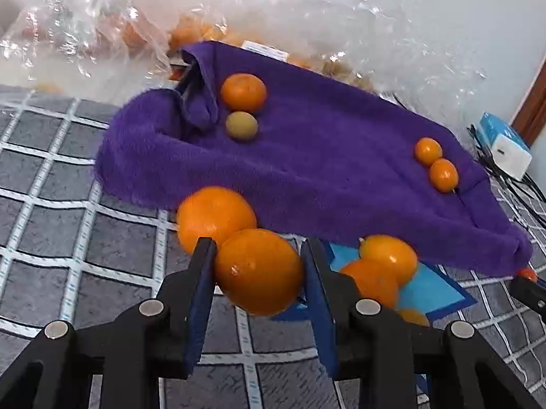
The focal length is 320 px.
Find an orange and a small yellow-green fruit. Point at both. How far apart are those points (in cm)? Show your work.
Orange: pixel (258, 270), depth ~ 9.9 cm
Small yellow-green fruit: pixel (241, 126), depth ~ 24.5 cm
Gap across the image ~ 6.4 cm
Depth gap = 24.5 - 9.9 = 14.6 cm
Distance = sqrt(gap across the image**2 + depth gap**2) = sqrt(6.4**2 + 14.6**2) = 15.9 cm
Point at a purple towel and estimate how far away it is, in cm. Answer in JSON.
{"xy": [331, 169], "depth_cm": 26.7}
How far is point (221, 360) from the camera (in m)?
0.13
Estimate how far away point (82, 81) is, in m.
0.24
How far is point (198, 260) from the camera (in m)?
0.10
